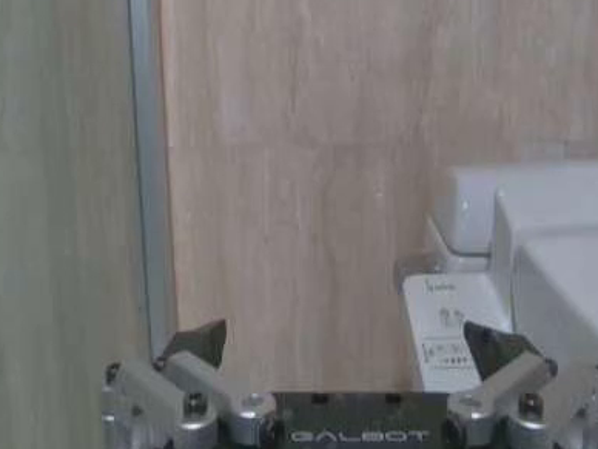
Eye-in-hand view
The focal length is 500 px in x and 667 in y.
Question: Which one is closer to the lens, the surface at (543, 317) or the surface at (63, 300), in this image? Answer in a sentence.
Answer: Looking at the surface at (543, 317) and the surface at (63, 300), what sits nearer the lens is the surface at (543, 317).

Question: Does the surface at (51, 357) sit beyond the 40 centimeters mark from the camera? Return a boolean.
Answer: true

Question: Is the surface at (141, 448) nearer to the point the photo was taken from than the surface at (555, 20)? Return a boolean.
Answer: true

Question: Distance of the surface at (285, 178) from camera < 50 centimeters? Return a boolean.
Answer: false

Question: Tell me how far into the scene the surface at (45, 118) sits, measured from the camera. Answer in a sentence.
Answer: From the viewpoint of this photo, the surface at (45, 118) is 74.0 centimeters away.

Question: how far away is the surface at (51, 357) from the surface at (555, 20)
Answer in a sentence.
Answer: The actual distance between the surface at (555, 20) and the surface at (51, 357) is close to 83.2 centimeters.

